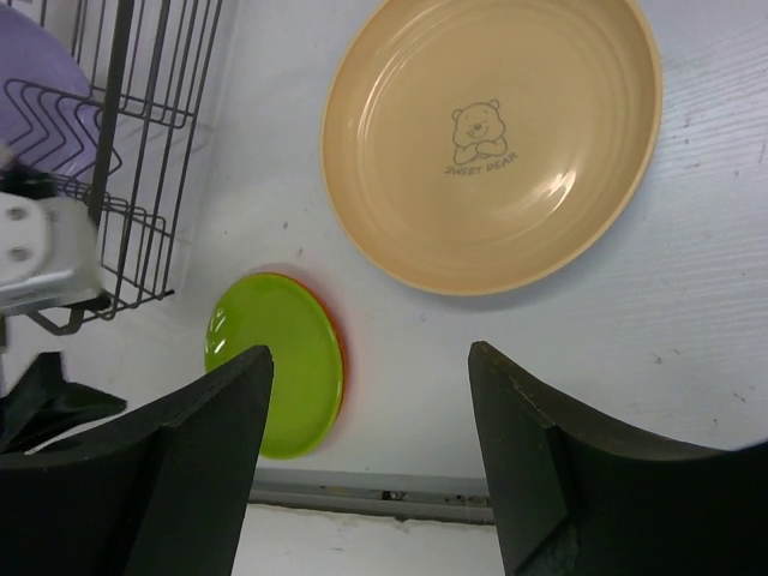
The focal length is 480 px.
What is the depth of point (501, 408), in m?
0.106
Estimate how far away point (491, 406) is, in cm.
11.6
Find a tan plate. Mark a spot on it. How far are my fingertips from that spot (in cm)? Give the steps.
Where the fingertips would meet: pixel (370, 353), depth ≈ 14.9 cm
Tan plate: pixel (492, 126), depth ≈ 28.7 cm
Ahead = object depth - fingertip depth = 28.7 - 14.9 = 13.8 cm
Right of the fingertips ≈ 7.0 cm
Down from the fingertips ≈ -12.0 cm
Distance = sqrt(ahead^2 + right^2 + down^2) = sqrt(13.8^2 + 7.0^2 + (-12.0)^2) = 19.6 cm
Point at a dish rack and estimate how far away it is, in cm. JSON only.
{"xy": [142, 51], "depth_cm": 46.5}
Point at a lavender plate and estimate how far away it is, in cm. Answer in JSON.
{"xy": [49, 126], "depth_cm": 45.4}
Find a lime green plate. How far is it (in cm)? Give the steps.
Pixel: (268, 309)
Opposite edges: (231, 287), (326, 434)
Size in pixels = sqrt((326 - 231)^2 + (434 - 287)^2) = 175 px
Physical size ≈ 14.7 cm
Depth = focal length * physical size / size in pixels = 480 * 14.7 / 175 = 40.3 cm
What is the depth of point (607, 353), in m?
0.282
